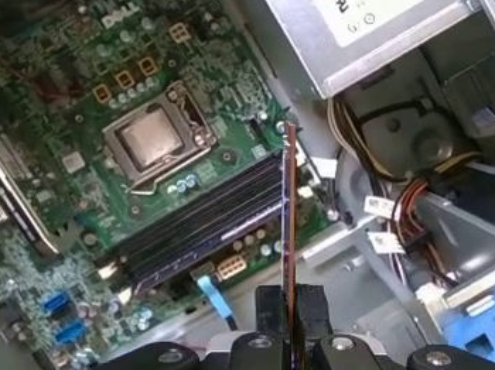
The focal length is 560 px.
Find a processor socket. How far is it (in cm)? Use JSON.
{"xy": [164, 134], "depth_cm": 38.6}
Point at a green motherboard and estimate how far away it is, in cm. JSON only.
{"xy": [126, 106], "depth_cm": 38.7}
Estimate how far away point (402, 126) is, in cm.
40.3
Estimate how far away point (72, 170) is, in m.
0.392
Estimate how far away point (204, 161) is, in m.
0.393
